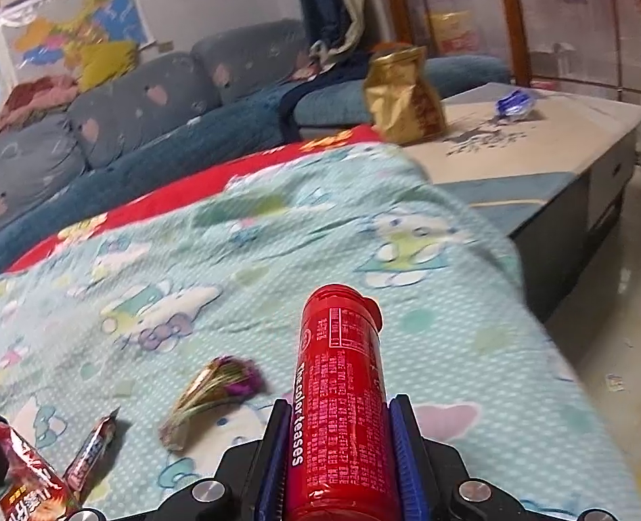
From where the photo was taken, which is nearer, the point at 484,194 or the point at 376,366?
the point at 376,366

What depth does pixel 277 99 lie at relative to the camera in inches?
88.03

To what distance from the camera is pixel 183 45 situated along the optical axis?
2.689m

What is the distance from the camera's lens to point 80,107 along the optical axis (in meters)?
2.174

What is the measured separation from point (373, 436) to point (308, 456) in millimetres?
16

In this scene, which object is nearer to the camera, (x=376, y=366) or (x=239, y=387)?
(x=376, y=366)

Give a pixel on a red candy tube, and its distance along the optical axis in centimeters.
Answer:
(340,419), 9.5 centimeters

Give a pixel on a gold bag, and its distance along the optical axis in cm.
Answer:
(401,97), 96.8 cm

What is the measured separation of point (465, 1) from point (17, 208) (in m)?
2.876

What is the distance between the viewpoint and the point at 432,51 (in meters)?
2.479

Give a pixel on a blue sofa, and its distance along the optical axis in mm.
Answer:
(98, 155), 2232 mm

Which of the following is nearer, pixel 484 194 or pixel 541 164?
pixel 484 194

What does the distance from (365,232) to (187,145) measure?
1.879 m

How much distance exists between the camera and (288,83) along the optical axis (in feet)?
8.312

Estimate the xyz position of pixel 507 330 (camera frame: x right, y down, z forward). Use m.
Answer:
(0.114, 0.040, 0.234)

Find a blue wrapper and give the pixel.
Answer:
[516, 104]

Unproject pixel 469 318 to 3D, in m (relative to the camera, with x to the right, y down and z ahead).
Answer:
(0.093, 0.034, 0.248)

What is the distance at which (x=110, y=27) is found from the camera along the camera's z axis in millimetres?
2319

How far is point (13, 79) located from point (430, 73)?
2537 mm

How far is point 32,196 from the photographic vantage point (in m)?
1.982

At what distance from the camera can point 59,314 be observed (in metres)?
0.415
